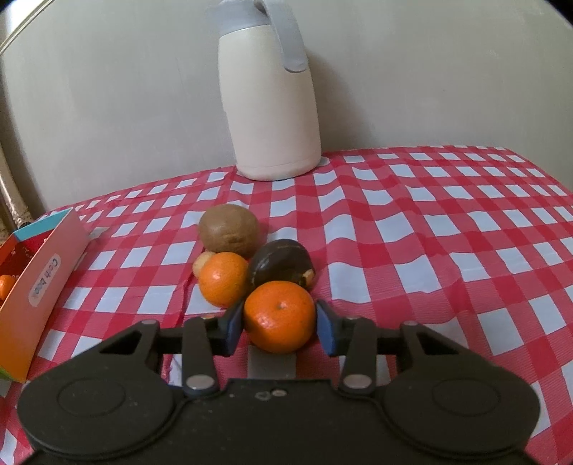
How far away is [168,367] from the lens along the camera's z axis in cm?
14.1

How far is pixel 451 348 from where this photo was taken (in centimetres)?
6.6

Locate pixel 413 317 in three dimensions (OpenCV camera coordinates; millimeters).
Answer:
(83, 47, 148)

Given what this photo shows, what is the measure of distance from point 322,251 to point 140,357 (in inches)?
6.78

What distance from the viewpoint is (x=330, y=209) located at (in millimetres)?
262

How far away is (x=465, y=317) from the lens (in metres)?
0.137

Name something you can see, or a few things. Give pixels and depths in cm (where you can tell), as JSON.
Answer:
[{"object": "checked tablecloth", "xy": [430, 229], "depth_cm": 21.5}, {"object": "dark brown fruit", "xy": [281, 263], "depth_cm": 16.4}, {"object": "cream jug", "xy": [273, 104], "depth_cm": 28.6}, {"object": "mandarin", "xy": [279, 316], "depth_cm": 12.0}, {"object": "small tan fruit", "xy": [203, 262]}, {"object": "kiwi", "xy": [229, 232], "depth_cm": 20.4}]

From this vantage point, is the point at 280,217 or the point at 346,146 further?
the point at 346,146

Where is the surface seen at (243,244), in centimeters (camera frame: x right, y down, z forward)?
(-2.8, 0.1, 20.8)

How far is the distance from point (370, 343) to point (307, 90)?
1.025ft

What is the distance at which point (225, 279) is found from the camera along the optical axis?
0.167 m

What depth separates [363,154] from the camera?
0.383 metres

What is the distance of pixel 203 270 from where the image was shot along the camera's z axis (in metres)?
0.178

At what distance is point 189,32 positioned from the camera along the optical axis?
12.78 inches

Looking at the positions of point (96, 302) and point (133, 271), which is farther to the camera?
point (133, 271)

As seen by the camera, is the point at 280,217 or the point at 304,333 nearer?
the point at 304,333

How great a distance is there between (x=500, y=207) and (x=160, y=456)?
34.4cm

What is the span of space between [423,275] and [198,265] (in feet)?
0.552
